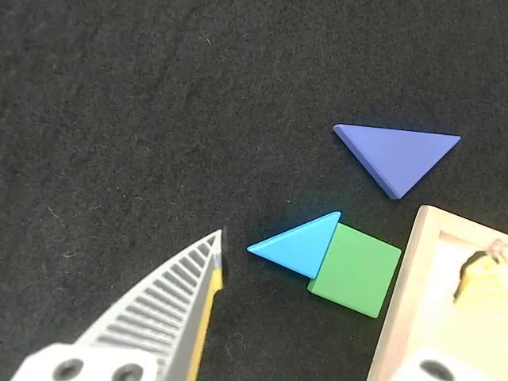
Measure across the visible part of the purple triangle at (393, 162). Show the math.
Physical size ≈ 3.3 cm
Opposite edges: (390, 197), (397, 129)
Size in pixels = sqrt((397 - 390)^2 + (197 - 129)^2) = 68 px
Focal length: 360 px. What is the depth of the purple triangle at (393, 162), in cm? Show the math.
Depth = focal length * physical size / size in pixels = 360 * 3.3 / 68 = 17.5 cm
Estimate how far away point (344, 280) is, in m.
0.17
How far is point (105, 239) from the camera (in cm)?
16.0
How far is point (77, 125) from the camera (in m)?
0.16
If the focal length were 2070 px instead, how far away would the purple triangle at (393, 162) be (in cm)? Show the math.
Depth = focal length * physical size / size in pixels = 2070 * 3.3 / 68 = 100.5 cm
